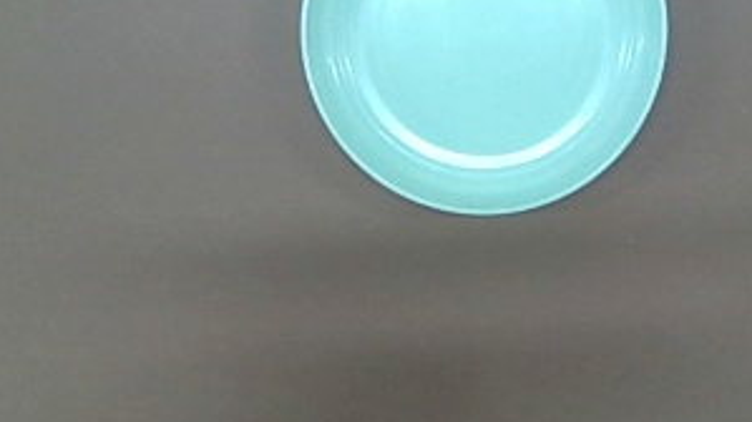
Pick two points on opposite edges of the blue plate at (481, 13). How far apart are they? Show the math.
Real size ≈ 19.5 cm
Opposite edges: (303, 31), (665, 31)
Size in pixels = 665 − 303 = 362 px
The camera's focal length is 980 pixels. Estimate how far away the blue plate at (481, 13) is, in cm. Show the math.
Distance = focal length × real size / size in pixels = 980 × 19.5 / 362 = 52.8 cm
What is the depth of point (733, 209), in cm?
56.1
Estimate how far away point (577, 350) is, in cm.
57.4
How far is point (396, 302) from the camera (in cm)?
57.2
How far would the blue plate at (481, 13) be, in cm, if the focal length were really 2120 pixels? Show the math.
Distance = focal length × real size / size in pixels = 2120 × 19.5 / 362 = 114.2 cm
